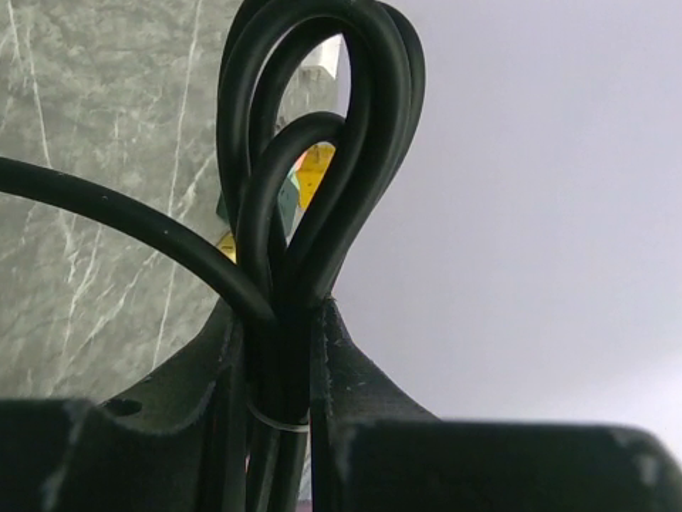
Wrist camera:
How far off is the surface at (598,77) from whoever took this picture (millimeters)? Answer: 702 mm
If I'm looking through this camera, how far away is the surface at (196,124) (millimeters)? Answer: 476 mm
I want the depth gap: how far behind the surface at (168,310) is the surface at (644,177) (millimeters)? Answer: 236 mm
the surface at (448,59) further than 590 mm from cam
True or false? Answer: true
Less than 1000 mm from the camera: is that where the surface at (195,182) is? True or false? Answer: true
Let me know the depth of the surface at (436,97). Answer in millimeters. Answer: 774 mm
